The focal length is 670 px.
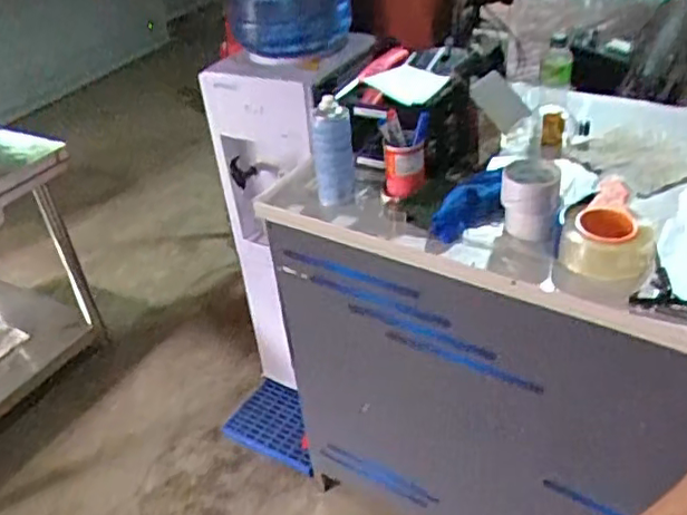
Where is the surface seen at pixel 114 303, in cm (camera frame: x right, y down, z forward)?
(-76.7, 15.5, 220.8)

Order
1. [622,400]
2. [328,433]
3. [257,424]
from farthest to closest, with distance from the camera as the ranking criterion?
[257,424] > [328,433] > [622,400]

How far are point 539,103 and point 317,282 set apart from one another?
53.4 cm

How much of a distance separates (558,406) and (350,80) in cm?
69.1

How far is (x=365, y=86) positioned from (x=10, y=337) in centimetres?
157.2

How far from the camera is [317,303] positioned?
1.309 metres

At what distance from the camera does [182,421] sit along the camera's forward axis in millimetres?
2022

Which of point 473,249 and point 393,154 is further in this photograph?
point 393,154

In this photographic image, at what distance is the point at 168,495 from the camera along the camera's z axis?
1.676 meters

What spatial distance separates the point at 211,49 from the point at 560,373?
6.221 ft

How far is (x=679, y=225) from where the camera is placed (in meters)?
0.962

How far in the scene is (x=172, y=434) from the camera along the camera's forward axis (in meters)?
2.050

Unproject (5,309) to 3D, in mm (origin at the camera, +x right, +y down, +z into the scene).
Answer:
(-1273, 195, 2474)

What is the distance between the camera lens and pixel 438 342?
1151 millimetres

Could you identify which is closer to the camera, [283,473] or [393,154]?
[393,154]

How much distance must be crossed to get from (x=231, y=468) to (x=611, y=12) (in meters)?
1.668

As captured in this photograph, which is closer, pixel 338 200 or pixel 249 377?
pixel 338 200

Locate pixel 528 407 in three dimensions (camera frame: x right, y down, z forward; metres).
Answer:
(0.301, 0.245, 1.093)

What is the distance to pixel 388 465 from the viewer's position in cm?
151.2

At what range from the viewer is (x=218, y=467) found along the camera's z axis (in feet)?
6.054

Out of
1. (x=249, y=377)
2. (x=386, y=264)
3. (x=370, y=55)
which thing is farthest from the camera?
(x=249, y=377)

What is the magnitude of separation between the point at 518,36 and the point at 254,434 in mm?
1443

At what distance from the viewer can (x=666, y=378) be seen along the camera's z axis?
0.906 meters
